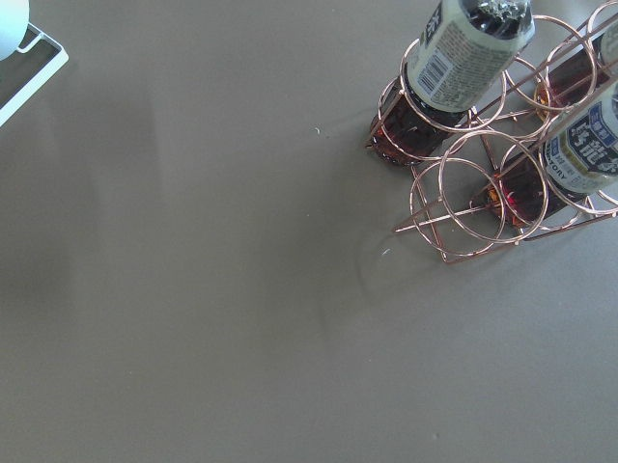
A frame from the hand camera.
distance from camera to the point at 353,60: 18.9 inches
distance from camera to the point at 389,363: 16.2 inches
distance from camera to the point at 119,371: 14.7 inches
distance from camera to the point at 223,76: 17.7 inches
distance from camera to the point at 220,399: 15.0 inches
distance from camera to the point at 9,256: 15.0 inches
